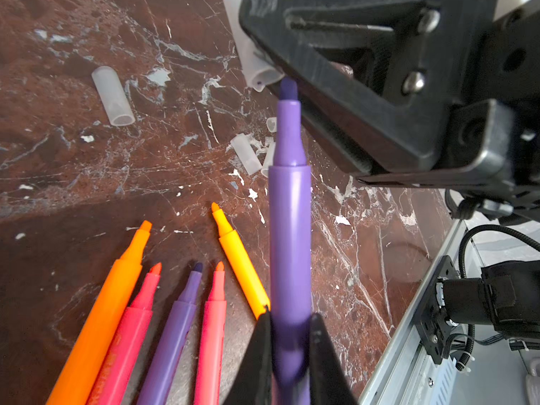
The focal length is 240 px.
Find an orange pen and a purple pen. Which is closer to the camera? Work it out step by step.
Orange pen: at (74, 384), depth ~ 11.6 cm
Purple pen: at (289, 170), depth ~ 7.0 cm
Depths: 7.0 < 11.6
Closer to the camera: purple pen
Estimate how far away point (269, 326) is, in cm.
7.6
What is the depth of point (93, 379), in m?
0.122
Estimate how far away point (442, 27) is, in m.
0.079
